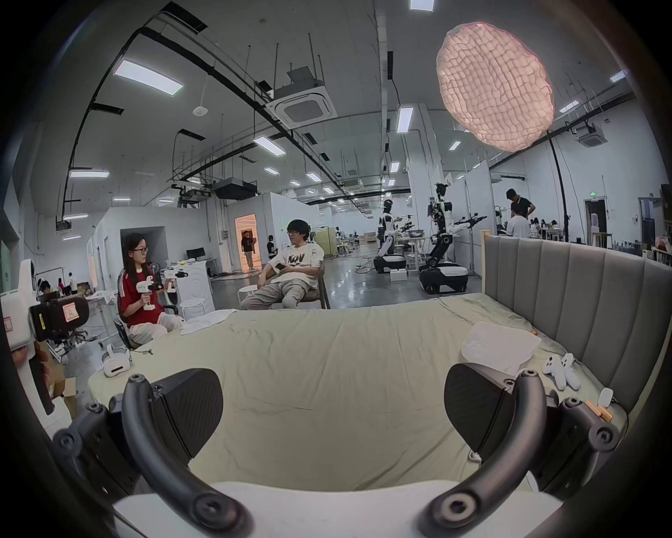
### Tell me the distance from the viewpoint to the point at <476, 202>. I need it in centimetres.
Somewhere near 250.6 centimetres.

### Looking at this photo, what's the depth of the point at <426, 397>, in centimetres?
Estimated at 42.2 centimetres.

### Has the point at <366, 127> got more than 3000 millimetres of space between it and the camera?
yes

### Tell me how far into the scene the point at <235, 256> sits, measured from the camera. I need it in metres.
Looks like 7.416 metres.

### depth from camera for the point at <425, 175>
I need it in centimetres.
About 523.4 centimetres from the camera.

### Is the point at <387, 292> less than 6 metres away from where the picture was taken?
yes

